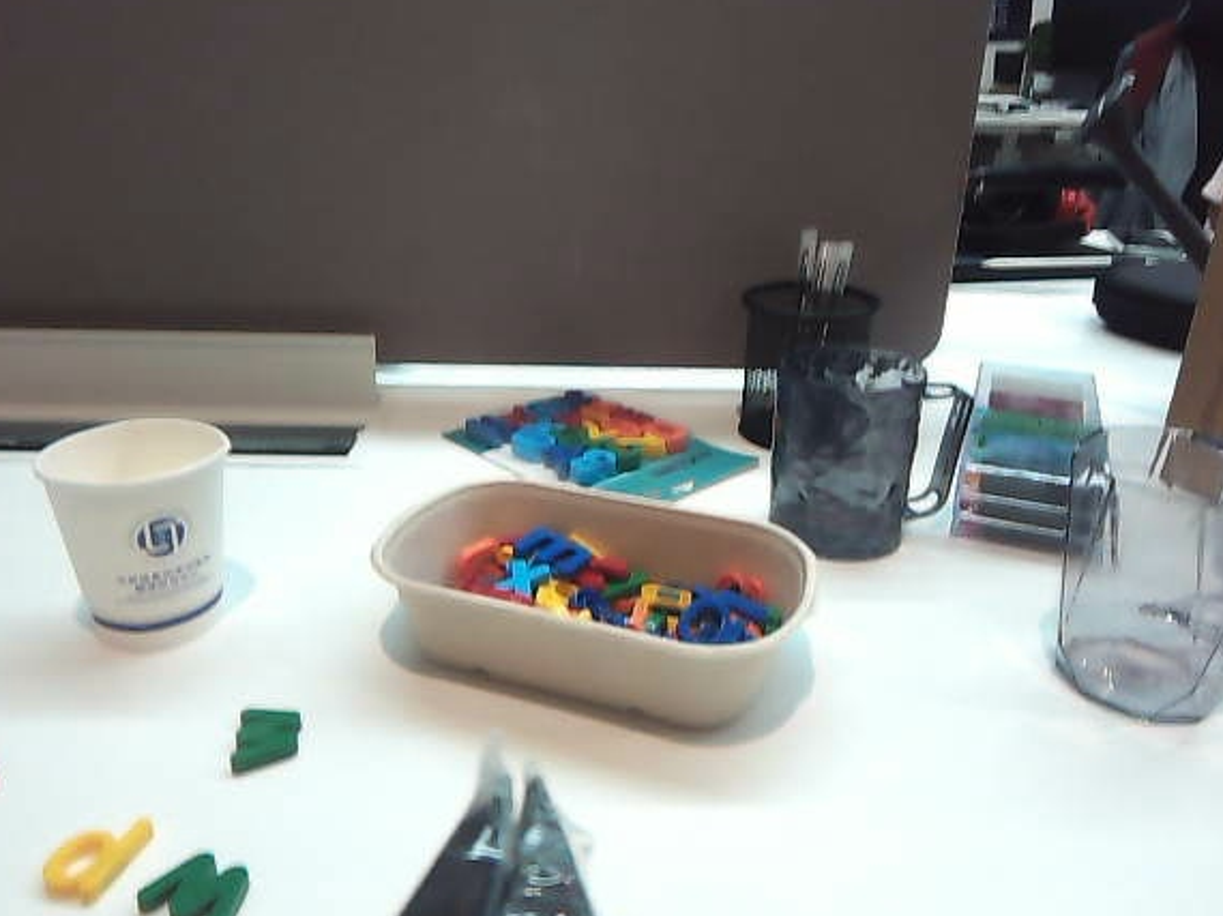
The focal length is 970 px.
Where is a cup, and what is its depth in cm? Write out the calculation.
Pixel: (138, 528)
Edge pixels: (131, 419), (131, 633)
Size in pixels = 633 - 419 = 214 px
Real size ≈ 9.6 cm
Depth = focal length × real size / size in pixels = 970 × 9.6 / 214 = 43.5 cm
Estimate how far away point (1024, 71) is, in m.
3.855
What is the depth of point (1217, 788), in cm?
35.7
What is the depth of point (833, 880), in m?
0.316
